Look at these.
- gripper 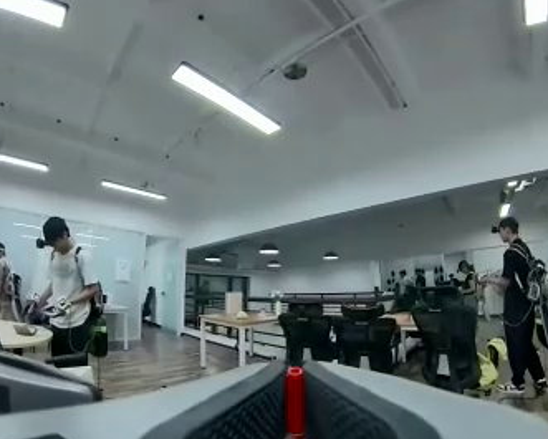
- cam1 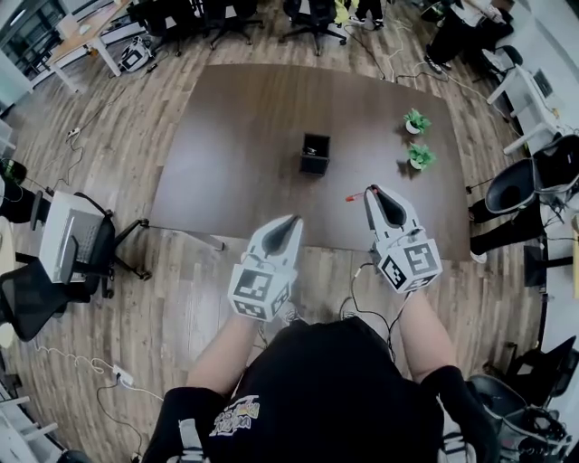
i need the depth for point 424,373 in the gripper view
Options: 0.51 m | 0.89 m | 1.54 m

1.54 m

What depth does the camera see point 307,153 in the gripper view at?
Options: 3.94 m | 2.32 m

3.94 m

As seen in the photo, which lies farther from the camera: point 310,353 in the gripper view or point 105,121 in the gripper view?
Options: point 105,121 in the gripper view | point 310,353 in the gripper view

point 105,121 in the gripper view

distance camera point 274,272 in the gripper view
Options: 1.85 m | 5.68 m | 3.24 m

5.68 m

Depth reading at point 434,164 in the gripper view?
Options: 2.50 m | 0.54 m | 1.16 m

2.50 m

